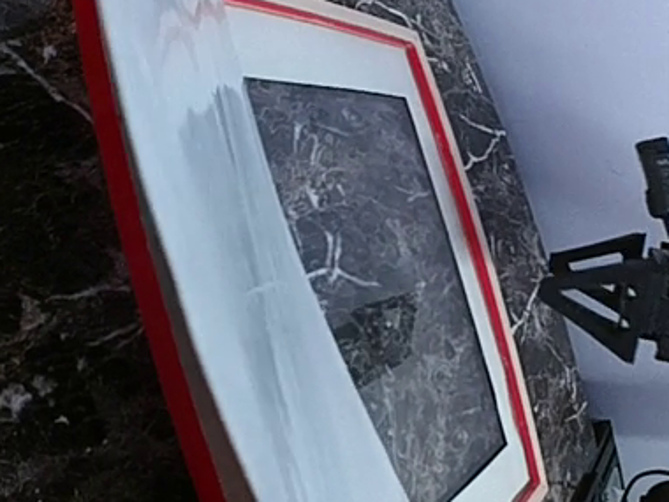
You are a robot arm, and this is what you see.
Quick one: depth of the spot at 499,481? 17.9 in
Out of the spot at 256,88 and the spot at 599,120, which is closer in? The spot at 256,88
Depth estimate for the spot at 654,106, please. 25.4 in
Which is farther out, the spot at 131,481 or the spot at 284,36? The spot at 284,36
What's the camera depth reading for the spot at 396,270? 16.8 in
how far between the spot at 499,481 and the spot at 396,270 7.7 in
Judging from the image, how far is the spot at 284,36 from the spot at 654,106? 19.3 in
